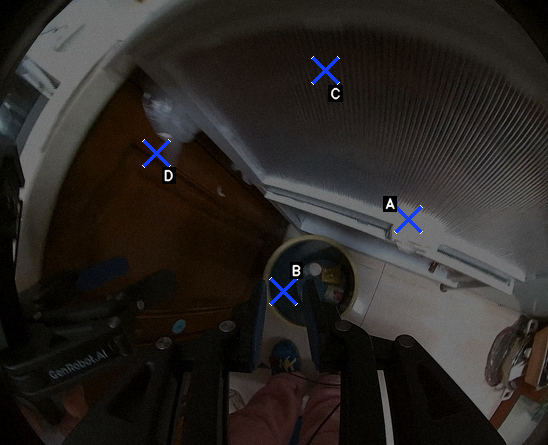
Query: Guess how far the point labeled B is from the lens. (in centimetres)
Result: Somewhere near 58.8 cm.
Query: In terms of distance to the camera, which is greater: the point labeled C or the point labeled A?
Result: The more distant is the point labeled A.
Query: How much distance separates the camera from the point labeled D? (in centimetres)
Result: About 22.9 cm.
